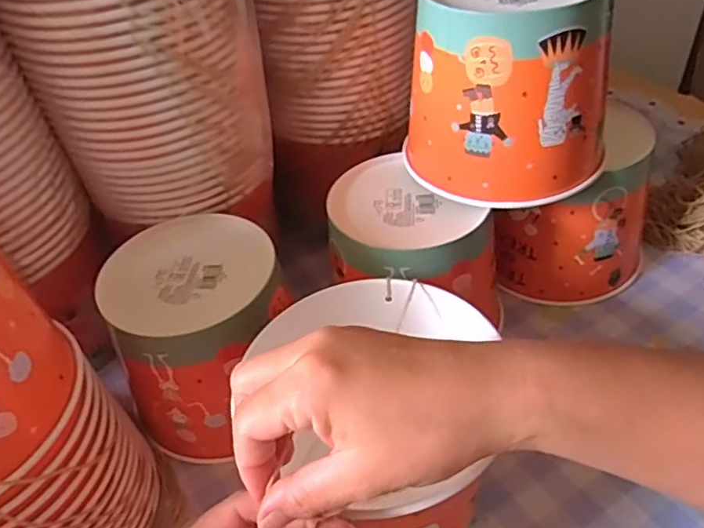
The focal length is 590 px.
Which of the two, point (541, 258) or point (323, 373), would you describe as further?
point (541, 258)

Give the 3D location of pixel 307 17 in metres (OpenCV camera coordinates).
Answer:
(-0.035, -0.194, 0.473)

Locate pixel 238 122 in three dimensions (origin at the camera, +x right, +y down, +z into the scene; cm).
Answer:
(-8.8, -10.9, 46.0)

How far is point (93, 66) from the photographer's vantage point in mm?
398

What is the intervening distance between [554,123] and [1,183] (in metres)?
0.38

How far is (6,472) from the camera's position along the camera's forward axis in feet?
1.00

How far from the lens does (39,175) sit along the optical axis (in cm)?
42.5

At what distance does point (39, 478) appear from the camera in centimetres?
32.3

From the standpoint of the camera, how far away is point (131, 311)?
1.347 feet

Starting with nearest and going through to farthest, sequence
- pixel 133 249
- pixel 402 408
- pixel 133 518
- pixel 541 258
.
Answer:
pixel 402 408 → pixel 133 518 → pixel 133 249 → pixel 541 258

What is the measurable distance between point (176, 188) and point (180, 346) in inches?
5.24

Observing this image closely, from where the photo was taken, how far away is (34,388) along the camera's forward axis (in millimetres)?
321

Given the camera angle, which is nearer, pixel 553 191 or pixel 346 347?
pixel 346 347

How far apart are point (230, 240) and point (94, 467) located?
18.8 centimetres

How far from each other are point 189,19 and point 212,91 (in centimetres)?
5.3

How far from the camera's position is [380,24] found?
49.4cm

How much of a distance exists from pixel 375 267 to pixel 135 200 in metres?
0.20

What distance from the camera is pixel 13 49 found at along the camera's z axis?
0.41 meters

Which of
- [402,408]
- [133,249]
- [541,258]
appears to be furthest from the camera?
[541,258]

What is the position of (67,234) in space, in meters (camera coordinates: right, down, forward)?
(-0.224, -0.023, 0.464)

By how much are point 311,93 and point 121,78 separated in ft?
0.54

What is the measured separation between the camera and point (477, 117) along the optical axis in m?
0.41

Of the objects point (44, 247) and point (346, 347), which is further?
point (44, 247)
